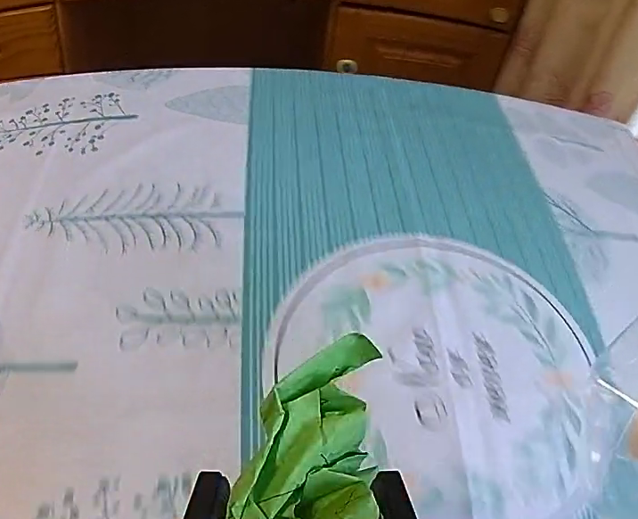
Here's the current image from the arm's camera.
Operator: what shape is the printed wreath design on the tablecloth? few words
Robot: round, like a circle
Operator: What's the depth of the surface at x=468, y=344 in this frame (meters)? Tell me briefly.
Robot: Depth: 0.308 m.
Operator: Which one is closer to the lens, the surface at x=482, y=135 or the table at x=60, y=281, in this image? Tell me briefly.
Robot: Should be the table at x=60, y=281.
Operator: distance camera the surface at x=502, y=407
(in meters) Tell me briefly.
Robot: 0.283 m, roughly.
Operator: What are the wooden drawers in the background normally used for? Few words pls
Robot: storing household items
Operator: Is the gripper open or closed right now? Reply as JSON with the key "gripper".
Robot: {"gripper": "open"}
Operator: I'd like the distance from the camera to the surface at x=97, y=184. (in meters) Tell me briefly.
Robot: Estimated at 0.360 m.
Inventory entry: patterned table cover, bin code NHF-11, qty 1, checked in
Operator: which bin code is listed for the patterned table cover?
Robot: The patterned table cover is listed under bin code NHF-11.
